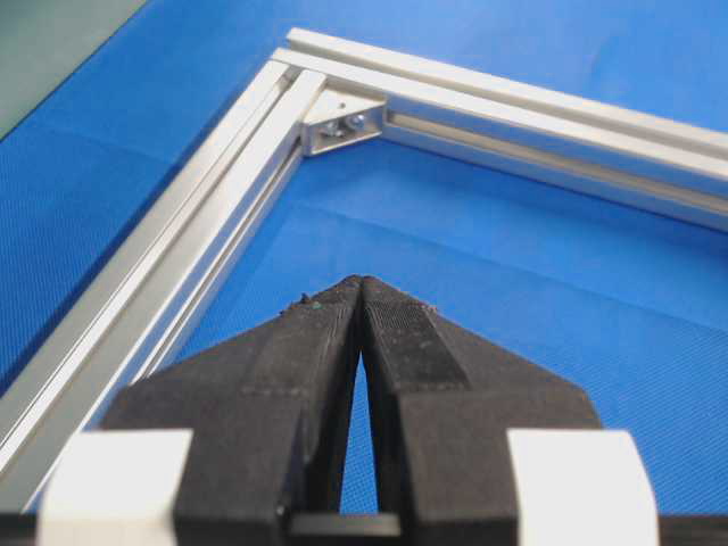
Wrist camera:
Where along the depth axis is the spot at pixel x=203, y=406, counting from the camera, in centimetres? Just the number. 7.4
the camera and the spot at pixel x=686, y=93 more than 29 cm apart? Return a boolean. true
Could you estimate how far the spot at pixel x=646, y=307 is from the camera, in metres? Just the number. 0.272
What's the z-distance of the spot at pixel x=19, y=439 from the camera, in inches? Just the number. 8.4
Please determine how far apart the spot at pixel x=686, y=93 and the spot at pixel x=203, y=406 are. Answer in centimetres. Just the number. 35.6
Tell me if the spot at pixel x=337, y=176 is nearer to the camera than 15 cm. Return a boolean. false
